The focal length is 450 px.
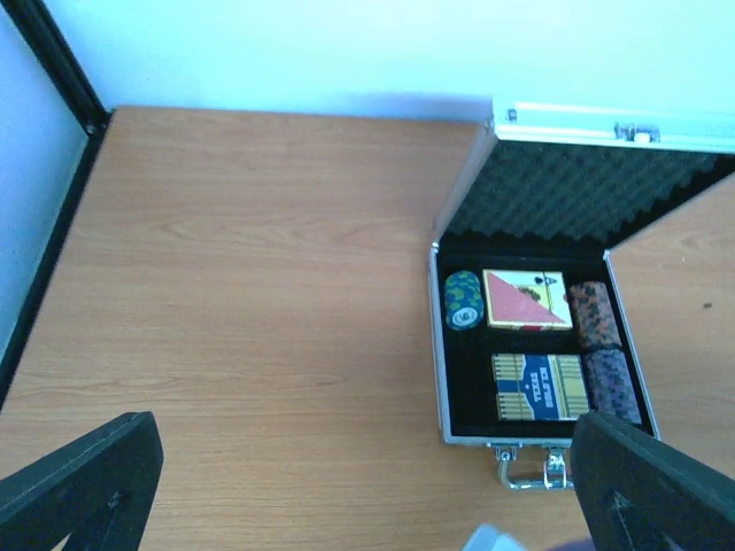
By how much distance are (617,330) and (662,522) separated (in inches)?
17.81

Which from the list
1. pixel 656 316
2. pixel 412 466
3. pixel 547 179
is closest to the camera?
pixel 547 179

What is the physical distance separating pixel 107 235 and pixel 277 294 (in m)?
0.21

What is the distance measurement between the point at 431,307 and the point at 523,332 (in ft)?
0.33

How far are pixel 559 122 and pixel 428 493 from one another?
33.2cm

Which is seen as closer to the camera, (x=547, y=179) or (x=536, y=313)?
(x=547, y=179)

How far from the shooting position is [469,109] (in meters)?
0.63

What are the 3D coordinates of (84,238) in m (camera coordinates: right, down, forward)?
(-0.321, -0.046, 0.512)

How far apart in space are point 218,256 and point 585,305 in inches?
16.03

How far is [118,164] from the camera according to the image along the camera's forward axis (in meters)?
0.57

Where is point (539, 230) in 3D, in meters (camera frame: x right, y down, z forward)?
(0.185, -0.050, 0.471)

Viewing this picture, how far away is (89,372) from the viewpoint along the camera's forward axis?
0.44 metres

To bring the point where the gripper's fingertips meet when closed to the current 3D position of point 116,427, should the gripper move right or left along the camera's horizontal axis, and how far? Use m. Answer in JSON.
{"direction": "left", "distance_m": 0.046}

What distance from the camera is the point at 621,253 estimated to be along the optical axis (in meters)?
0.56

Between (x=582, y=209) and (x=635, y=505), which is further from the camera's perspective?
(x=582, y=209)

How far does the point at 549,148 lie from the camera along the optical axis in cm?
33.4

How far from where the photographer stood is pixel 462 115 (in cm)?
64.3

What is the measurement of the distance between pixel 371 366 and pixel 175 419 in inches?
7.74

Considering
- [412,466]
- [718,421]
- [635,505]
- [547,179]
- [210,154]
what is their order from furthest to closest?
[210,154]
[718,421]
[412,466]
[547,179]
[635,505]

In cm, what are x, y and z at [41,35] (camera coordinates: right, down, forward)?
(-36.7, -27.8, 50.8)

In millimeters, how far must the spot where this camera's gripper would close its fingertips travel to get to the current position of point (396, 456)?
357

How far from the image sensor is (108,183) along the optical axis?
1.813 ft

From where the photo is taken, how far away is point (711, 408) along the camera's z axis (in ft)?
1.54

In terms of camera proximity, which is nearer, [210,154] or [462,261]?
[462,261]

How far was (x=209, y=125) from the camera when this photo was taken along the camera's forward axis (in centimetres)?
61.1

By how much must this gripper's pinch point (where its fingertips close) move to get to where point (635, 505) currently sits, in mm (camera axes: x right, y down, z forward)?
(45, 4, -21)

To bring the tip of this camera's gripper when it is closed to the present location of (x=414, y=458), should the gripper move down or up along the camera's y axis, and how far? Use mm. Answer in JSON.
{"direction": "down", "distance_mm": 137}
